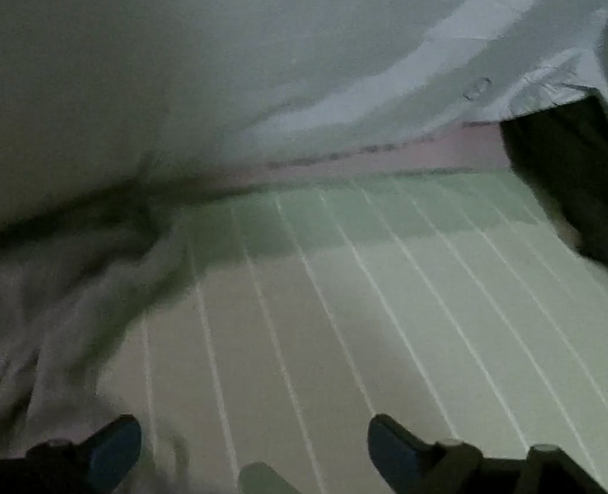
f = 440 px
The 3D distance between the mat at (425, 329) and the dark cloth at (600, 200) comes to 22.4cm.
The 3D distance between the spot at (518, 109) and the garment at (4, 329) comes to 48.1cm.
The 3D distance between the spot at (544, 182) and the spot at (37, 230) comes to 45.5cm.
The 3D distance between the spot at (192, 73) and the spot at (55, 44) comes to 8.0cm.
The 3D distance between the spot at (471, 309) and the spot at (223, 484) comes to 19.2cm.
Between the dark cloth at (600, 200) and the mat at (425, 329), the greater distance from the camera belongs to the dark cloth.
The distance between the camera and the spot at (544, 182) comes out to 39.9cm.
